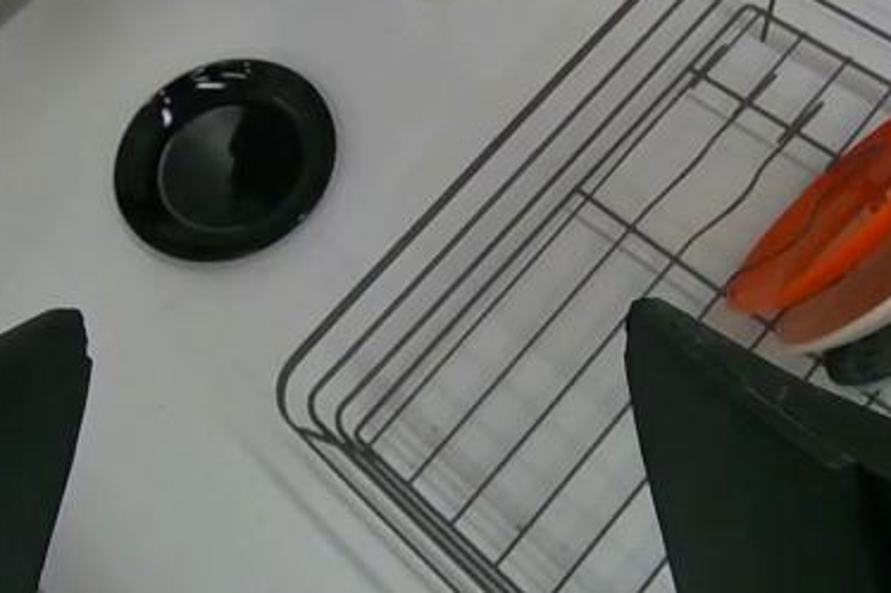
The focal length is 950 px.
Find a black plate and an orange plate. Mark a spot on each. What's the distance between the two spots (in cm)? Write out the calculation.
Black plate: pixel (227, 158), depth ≈ 62.2 cm
Orange plate: pixel (873, 189), depth ≈ 44.0 cm
Gap across the image ≈ 33.4 cm
Depth gap = 62.2 − 44.0 = 18.2 cm
Distance = √(gap across the image² + depth gap²) = √(33.4² + 18.2²) = 38.0 cm
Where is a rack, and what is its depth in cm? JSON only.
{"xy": [460, 386], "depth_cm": 53.4}
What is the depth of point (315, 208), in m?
0.601
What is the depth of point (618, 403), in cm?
51.3
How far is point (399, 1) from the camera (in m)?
0.666
